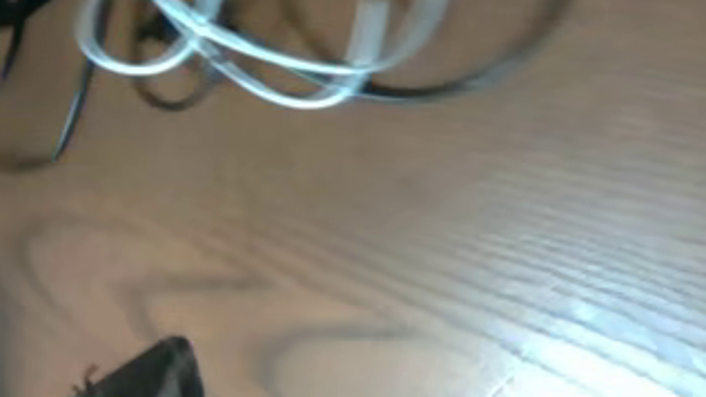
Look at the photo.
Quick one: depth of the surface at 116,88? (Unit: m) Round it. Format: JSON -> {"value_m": 0.42}
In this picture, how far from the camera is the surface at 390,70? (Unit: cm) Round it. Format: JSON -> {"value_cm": 31}
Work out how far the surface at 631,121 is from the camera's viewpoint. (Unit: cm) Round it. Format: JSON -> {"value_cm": 25}
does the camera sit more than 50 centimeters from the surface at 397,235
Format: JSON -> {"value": false}
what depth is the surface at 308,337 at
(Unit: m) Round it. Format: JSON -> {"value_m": 0.36}
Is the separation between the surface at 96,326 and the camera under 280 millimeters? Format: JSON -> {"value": false}
